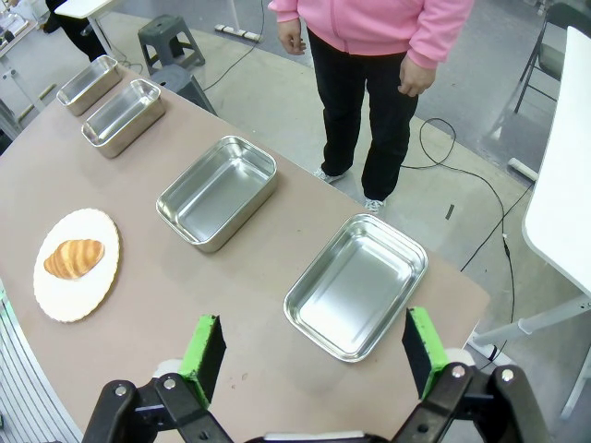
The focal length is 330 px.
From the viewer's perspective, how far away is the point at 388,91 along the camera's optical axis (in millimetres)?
900

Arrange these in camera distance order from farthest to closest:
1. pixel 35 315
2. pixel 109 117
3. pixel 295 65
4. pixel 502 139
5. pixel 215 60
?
pixel 215 60, pixel 295 65, pixel 502 139, pixel 109 117, pixel 35 315

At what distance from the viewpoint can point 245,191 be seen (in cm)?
55.9

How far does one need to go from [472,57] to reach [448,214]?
1430 millimetres

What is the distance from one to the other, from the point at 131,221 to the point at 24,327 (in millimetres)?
327

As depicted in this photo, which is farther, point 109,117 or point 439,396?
point 109,117

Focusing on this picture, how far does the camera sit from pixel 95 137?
64.8 centimetres

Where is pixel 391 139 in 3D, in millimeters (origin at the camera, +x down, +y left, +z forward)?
(-310, -332, 1105)

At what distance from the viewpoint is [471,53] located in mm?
2025

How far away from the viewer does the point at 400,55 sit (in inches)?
29.98

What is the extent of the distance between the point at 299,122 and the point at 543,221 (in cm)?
153.3

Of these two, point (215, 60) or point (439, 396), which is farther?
point (215, 60)

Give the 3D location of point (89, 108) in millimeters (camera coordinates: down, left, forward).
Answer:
(-321, 553, 729)

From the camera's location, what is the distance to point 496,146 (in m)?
1.64

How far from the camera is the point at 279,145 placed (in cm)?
178.1

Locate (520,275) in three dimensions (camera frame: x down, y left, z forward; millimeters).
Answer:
(222, -1062, 1316)

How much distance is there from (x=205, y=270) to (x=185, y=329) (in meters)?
0.10

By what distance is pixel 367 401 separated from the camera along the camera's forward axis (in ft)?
1.31

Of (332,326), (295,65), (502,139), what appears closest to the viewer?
(332,326)

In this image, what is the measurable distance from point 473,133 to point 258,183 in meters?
1.64

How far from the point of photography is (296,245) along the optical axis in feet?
1.66

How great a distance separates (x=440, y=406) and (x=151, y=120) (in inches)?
28.80

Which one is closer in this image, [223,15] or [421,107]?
[421,107]
